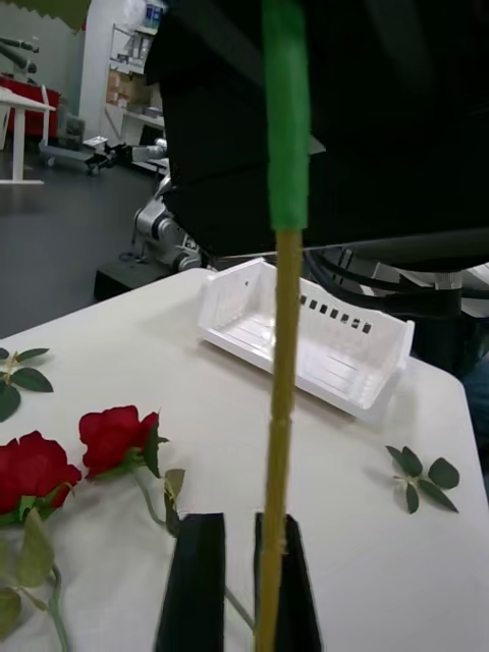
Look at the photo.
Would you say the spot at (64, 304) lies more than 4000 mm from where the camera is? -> nope
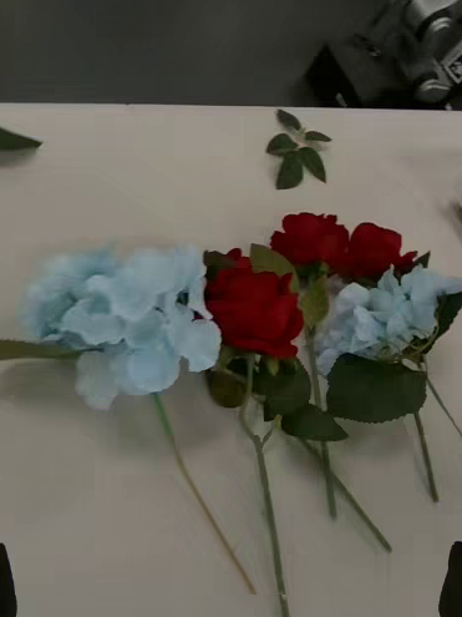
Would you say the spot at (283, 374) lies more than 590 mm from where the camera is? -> nope
